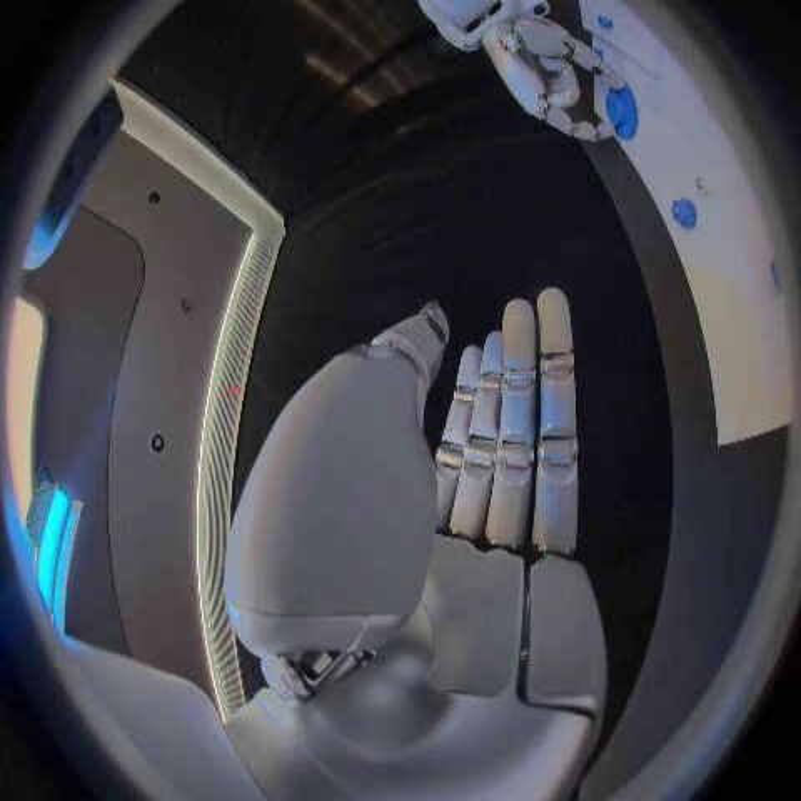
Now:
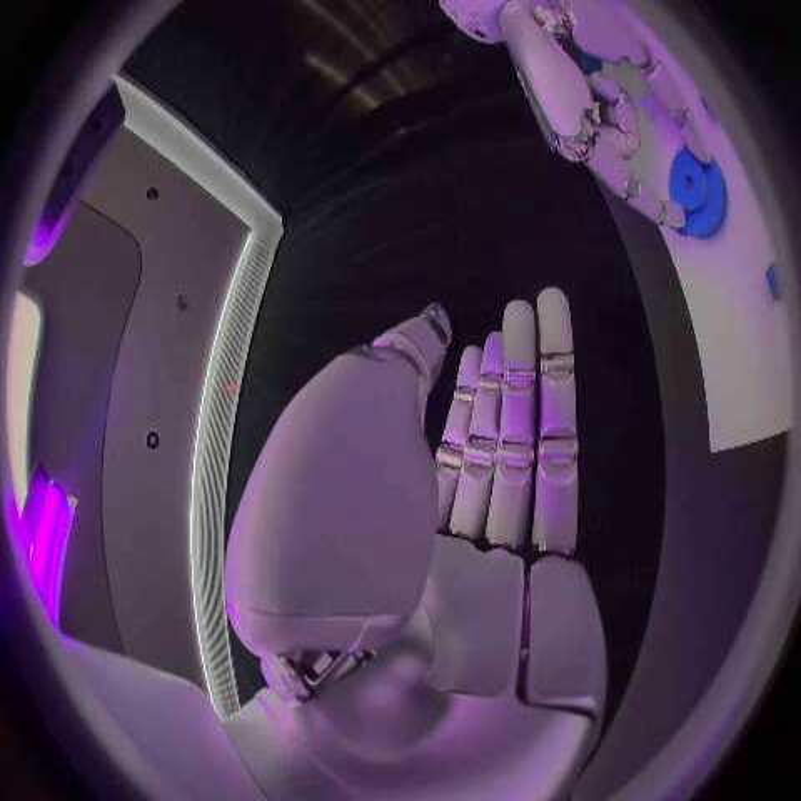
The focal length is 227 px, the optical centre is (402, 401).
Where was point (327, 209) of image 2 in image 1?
[329, 209]
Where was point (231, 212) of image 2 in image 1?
[232, 214]
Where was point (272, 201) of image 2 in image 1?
[273, 202]
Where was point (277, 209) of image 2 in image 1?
[279, 210]
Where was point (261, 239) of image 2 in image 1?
[263, 240]
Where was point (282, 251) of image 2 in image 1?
[285, 251]
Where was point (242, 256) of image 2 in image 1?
[244, 258]
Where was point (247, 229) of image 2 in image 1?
[249, 230]
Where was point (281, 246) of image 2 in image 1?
[283, 246]
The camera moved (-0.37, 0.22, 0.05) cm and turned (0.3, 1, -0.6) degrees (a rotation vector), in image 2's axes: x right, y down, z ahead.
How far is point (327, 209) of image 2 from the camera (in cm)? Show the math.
Same point in image 1: (329, 209)
Lens distortion: too large to triangulate
Depth ≈ 116.9 cm
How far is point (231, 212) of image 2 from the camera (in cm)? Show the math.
Same point in image 1: (232, 214)
Lens distortion: too large to triangulate
Depth ≈ 106.7 cm
